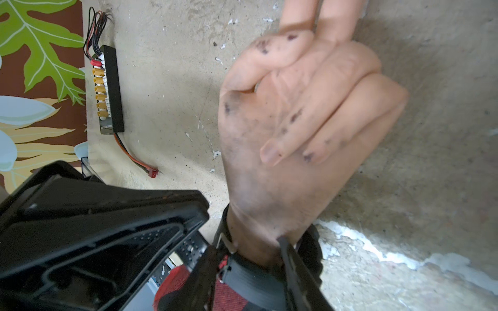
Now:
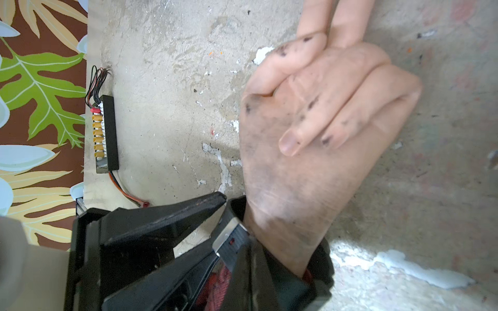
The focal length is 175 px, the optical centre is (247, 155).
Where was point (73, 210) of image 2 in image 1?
[79, 169]
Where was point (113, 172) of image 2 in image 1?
[119, 134]
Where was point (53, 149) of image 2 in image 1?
[53, 104]
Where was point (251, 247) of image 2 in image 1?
moved
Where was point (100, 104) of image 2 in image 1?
[101, 56]
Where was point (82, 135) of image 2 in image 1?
[83, 91]
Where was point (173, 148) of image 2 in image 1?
[186, 113]
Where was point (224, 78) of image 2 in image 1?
[255, 28]
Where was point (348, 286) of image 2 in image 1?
[385, 282]
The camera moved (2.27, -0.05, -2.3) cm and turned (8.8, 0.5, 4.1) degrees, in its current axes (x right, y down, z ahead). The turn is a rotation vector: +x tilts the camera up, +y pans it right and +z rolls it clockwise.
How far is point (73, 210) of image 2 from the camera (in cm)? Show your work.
Same point in image 1: (79, 169)
Lens distortion: small
Corrected for the turn = (79, 169) rotated by (-8.8, -0.5, -4.1) degrees = (73, 210)
Parallax in x = 73 - 73 = 0 px, too small to triangulate
Depth by eye ≈ 51.6 cm
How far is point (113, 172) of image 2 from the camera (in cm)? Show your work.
Same point in image 1: (119, 134)
Lens distortion: small
Corrected for the turn = (119, 134) rotated by (-8.8, -0.5, -4.1) degrees = (117, 170)
Parallax in x = 117 - 113 = 4 px, too small to triangulate
Depth by eye ≈ 36.0 cm
